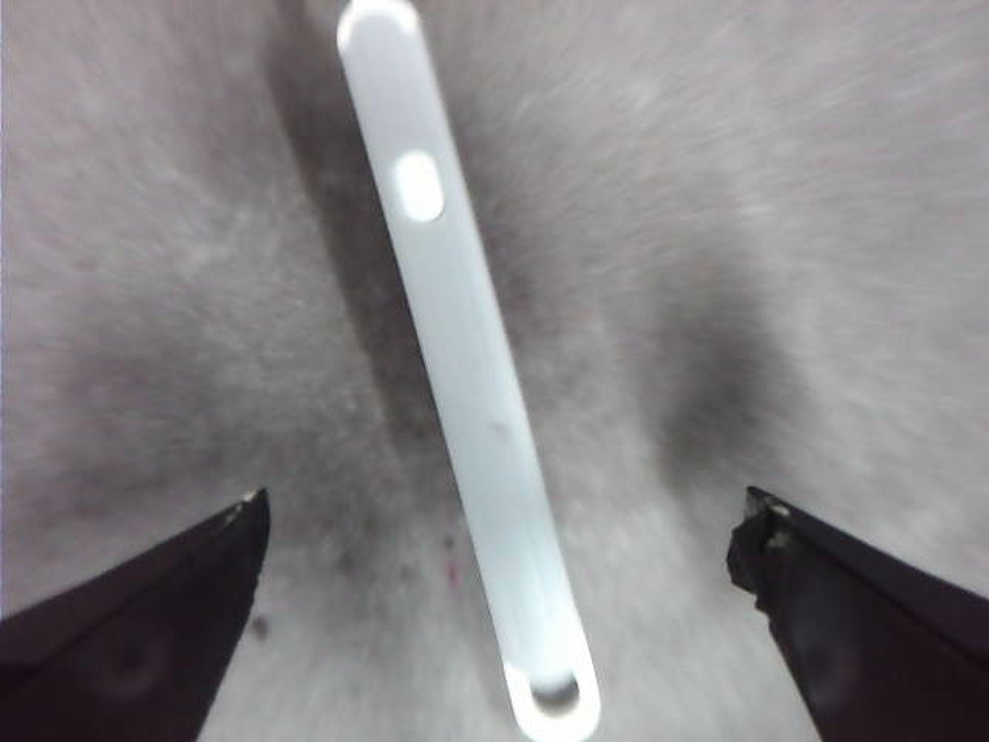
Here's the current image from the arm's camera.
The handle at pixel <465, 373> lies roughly 3.9 cm from the fingertips.
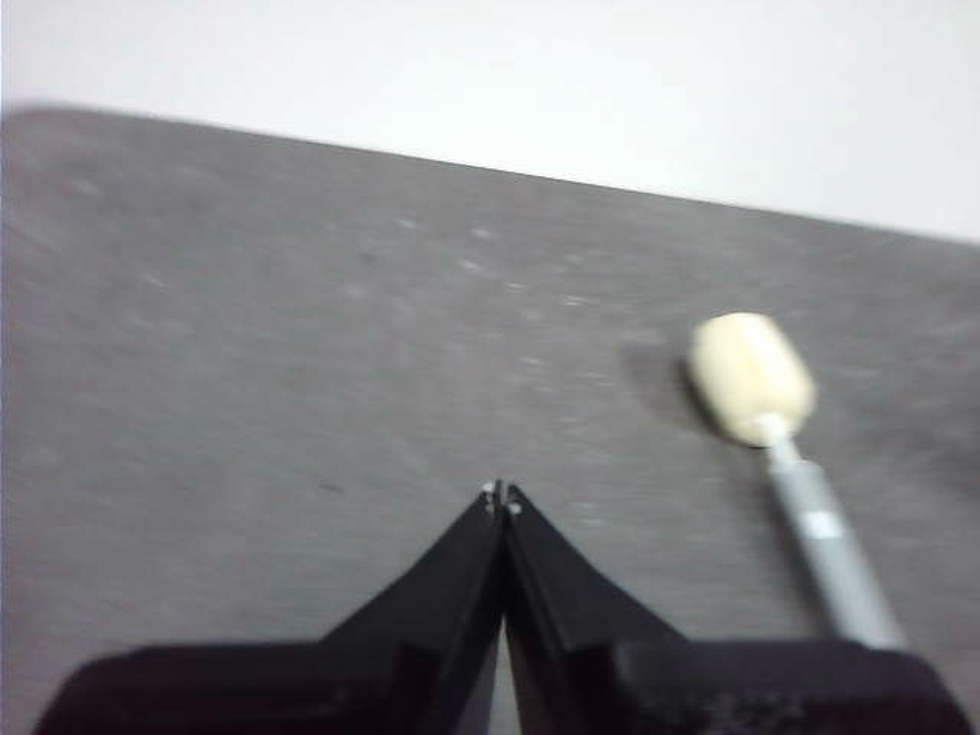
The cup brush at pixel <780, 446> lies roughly 27.8 cm from the fingertips.
